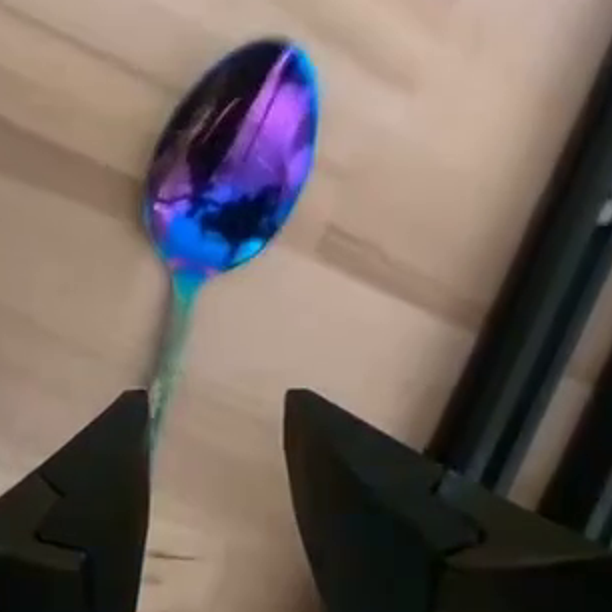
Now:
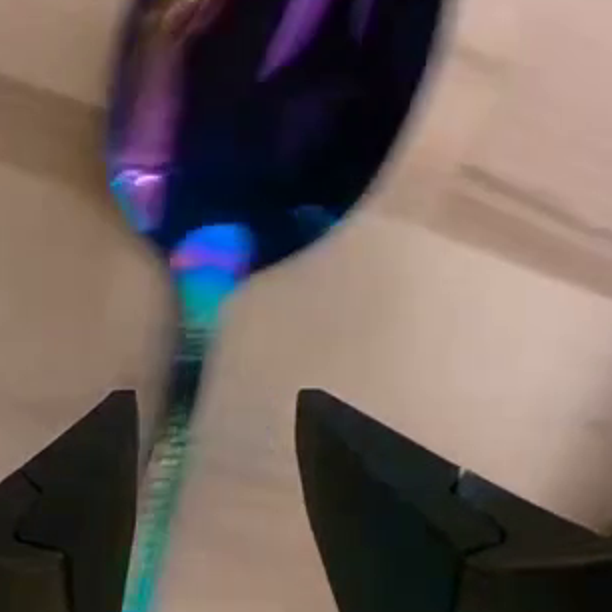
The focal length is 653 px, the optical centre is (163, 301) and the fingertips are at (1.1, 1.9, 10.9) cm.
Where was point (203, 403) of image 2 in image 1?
[183, 351]
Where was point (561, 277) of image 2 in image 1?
[383, 291]
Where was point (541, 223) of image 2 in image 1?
[371, 259]
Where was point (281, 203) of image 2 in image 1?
[237, 236]
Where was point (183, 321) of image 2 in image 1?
[174, 300]
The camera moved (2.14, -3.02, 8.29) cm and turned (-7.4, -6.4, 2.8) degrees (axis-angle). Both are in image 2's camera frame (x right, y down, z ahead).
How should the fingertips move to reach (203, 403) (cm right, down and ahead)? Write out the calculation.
Match in image 1: (183, 351)
Lens distortion: small
With the camera's turn undone = (183, 351) rotated by (7.4, 6.4, -2.8) degrees = (257, 264)
Shift in y = 264 - 403 = -139 px
Pixels from centre = 264 - 301 = -37 px
Depth = (focal length * move down - pixels from centre * move ahead) / shift = (653 * (-3.02) - (-37) * 8.29) / (-139) = (-1972.06 - (-306.73)) / (-139) = -1665.33 / (-139) = 12.0 cm
Right of the camera = (x - centre x) * depth / focal length = (203 - 163) * 12.0 / 653 = 0.7 cm
Down from the camera = (y - centre y) * depth / focal length = (403 - 301) * 12.0 / 653 = 1.9 cm
Offset = (right, down, depth) - fingertips = (0.7, 1.9, 12.0) - (1.1, 1.9, 10.9) = (-0.4, 0.0, 1.1) cm
Is that point where the fingertips would close? maybe
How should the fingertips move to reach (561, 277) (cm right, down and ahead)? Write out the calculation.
Match in image 1: (383, 291)
Lens distortion: small
With the camera's turn undone = (383, 291) rotated by (7.4, 6.4, -2.8) degrees = (468, 190)
Shift in x = 468 - 561 = -93 px
Pixels from centre = 468 - 163 = 305 px
Depth = (focal length * move right - pixels from centre * move ahead) / shift = (653 * 2.14 - 305 * 8.29) / (-93) = (1397.42 - 2528.45) / (-93) = -1131.03 / (-93) = 12.2 cm
Right of the camera = (x - centre x) * depth / focal length = (561 - 163) * 12.2 / 653 = 7.4 cm
Down from the camera = (y - centre y) * depth / focal length = (277 - 301) * 12.2 / 653 = -0.4 cm
Offset = (right, down, depth) - fingertips = (7.4, -0.4, 12.2) - (1.1, 1.9, 10.9) = (6.3, -2.3, 1.3) cm
Is that point where the fingertips would close? no
